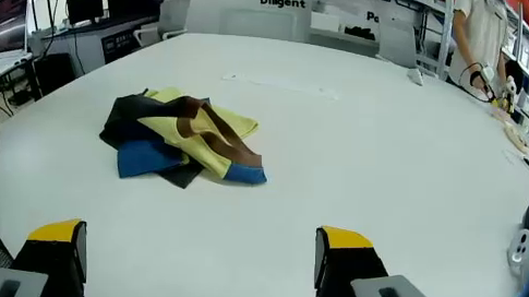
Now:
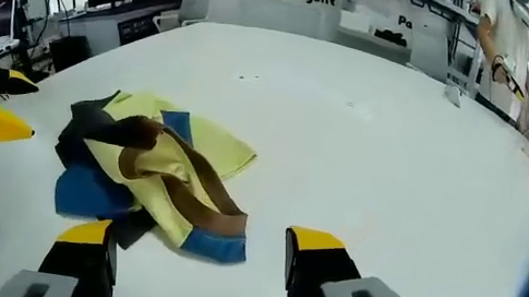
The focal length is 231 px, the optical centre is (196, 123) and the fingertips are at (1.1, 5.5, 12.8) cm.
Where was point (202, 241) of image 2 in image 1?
[238, 170]
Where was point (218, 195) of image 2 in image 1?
[240, 146]
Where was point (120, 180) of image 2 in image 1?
[176, 141]
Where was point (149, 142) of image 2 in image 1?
[194, 113]
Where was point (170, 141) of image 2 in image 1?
[203, 114]
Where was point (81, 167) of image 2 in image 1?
[136, 141]
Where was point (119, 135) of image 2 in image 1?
[170, 111]
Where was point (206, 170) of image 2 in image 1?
[229, 132]
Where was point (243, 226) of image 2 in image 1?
[260, 161]
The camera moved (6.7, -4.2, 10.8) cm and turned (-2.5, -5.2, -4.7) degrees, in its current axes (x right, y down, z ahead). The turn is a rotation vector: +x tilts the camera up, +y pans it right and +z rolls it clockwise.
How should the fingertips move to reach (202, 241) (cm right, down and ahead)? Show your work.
Same point in image 1: (238, 170)
Lens distortion: too large to triangulate
Depth by eye ≈ 16.6 cm
Right of the camera ≈ 0.4 cm
Down from the camera ≈ 9.4 cm
Offset = (right, down, depth) - fingertips = (0.4, 9.4, 16.6) - (1.1, 5.5, 12.8) = (-0.7, 3.9, 3.8) cm
Between the fingers? no
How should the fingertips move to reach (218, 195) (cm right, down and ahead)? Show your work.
Same point in image 1: (240, 146)
Lens distortion: small
Corrected for the turn = (240, 146) rotated by (2.5, 5.2, 4.7) degrees = (260, 141)
Parallax in y = 141 - 195 = -54 px
Pixels from centre = 141 - 123 = 18 px
Depth = (focal length * move down - pixels from centre * move ahead) / parallax = (231 * (-4.2) - 18 * 10.8) / (-54) = (-970.2 - 194.4) / (-54) = -1164.6 / (-54) = 21.6 cm
Right of the camera ≈ 2.1 cm
Down from the camera ≈ 7.1 cm
Offset = (right, down, depth) - fingertips = (2.1, 7.1, 21.6) - (1.1, 5.5, 12.8) = (1.0, 1.6, 8.8) cm
Between the fingers? no
